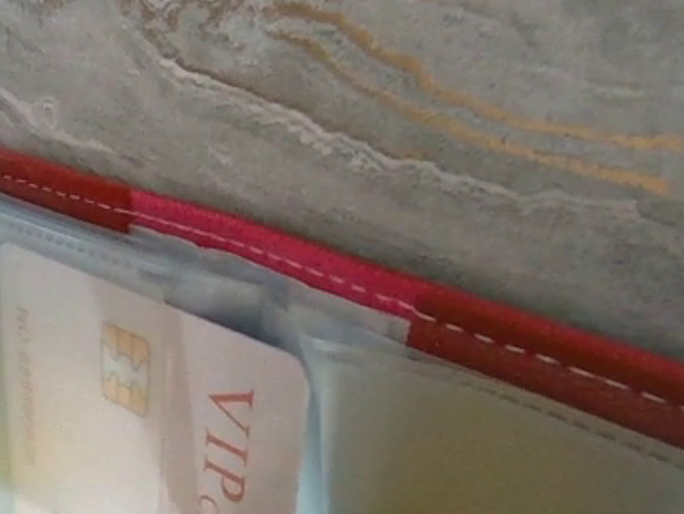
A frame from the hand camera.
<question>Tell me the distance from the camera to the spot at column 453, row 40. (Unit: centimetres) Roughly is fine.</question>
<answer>Roughly 7 centimetres.</answer>
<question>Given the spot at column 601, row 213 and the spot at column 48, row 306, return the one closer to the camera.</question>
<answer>The spot at column 601, row 213 is nearer.</answer>
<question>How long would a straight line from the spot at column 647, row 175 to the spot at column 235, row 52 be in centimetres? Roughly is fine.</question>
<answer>Looks like 5 centimetres.</answer>
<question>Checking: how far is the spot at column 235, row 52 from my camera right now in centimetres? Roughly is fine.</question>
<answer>Close to 9 centimetres.</answer>
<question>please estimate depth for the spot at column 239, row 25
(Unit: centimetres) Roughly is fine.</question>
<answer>Approximately 8 centimetres.</answer>
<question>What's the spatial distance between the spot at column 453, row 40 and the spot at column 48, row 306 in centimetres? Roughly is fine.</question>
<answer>The distance is about 7 centimetres.</answer>
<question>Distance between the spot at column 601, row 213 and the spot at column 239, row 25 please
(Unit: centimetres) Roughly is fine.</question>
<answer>4 centimetres</answer>
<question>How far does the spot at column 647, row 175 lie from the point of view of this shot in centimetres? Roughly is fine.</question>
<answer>The camera is 7 centimetres from the spot at column 647, row 175.</answer>
